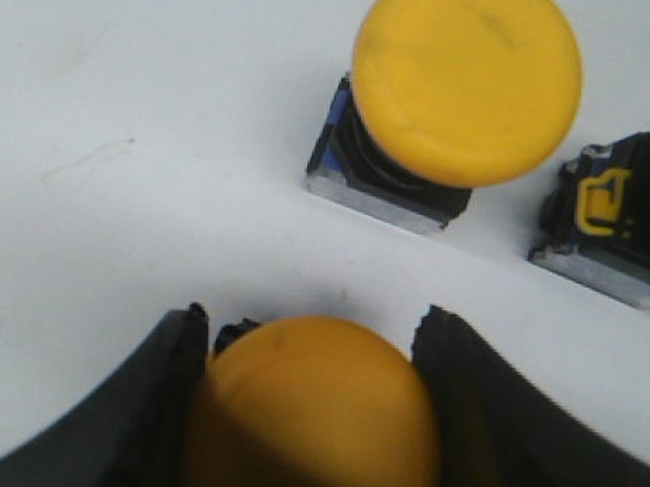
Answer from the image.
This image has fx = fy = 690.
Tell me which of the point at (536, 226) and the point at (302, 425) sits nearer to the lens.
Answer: the point at (302, 425)
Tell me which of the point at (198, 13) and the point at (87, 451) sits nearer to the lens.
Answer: the point at (87, 451)
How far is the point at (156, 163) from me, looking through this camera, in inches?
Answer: 7.1 inches
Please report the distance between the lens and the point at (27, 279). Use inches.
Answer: 6.8 inches
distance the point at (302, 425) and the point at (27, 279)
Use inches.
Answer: 4.1 inches
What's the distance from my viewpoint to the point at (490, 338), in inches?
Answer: 7.3 inches
